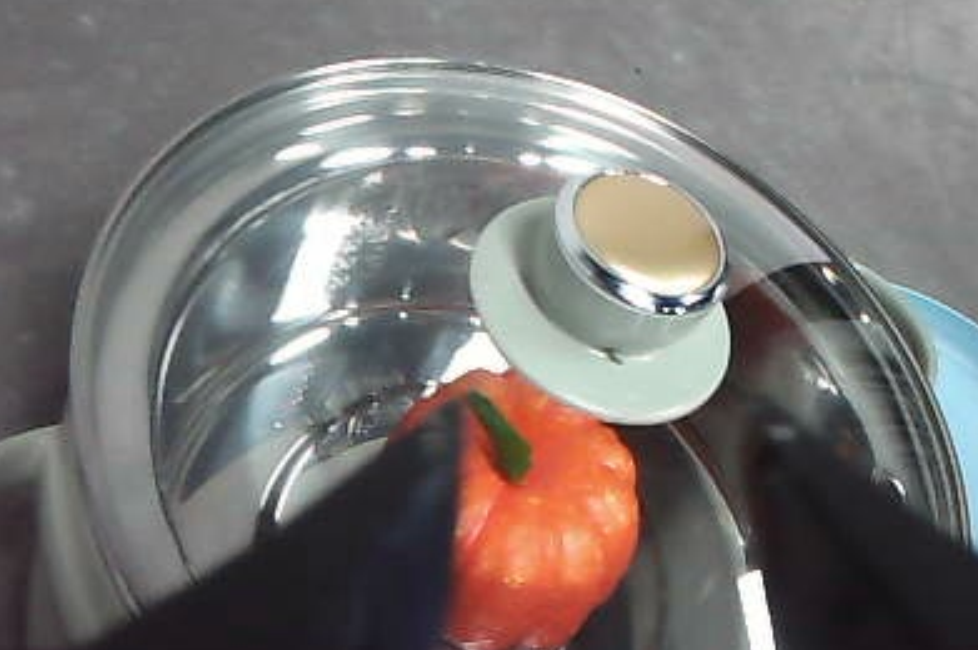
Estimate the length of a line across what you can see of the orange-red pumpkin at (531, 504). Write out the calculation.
True span ≈ 8.4 cm
Endpoints: (504, 374), (562, 645)
Span in the image = √((562 - 504)² + (645 - 374)²) = 277 px
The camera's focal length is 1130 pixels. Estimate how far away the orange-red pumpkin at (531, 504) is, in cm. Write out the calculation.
Depth = focal length · true span / span in the image = 1130 · 8.4 / 277 = 34.3 cm
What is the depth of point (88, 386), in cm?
25.6
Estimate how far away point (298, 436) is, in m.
0.356
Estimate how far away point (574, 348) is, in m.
0.268
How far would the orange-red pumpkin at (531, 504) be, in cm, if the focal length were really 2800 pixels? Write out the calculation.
Depth = focal length · true span / span in the image = 2800 · 8.4 / 277 = 84.9 cm
